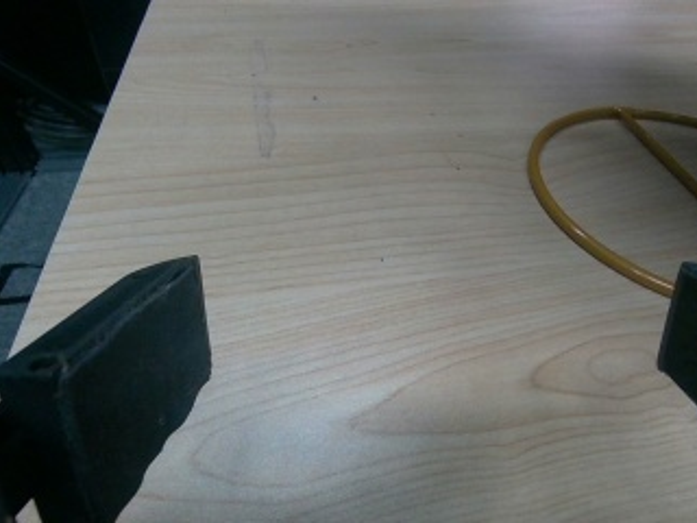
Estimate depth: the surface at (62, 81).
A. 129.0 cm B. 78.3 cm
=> A.
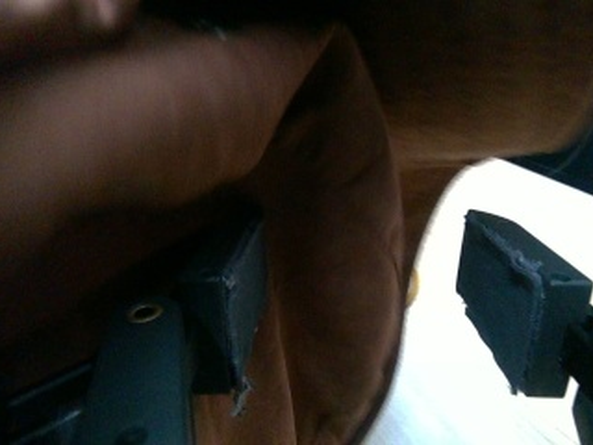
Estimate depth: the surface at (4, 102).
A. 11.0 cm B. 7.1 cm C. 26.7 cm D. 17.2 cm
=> B.
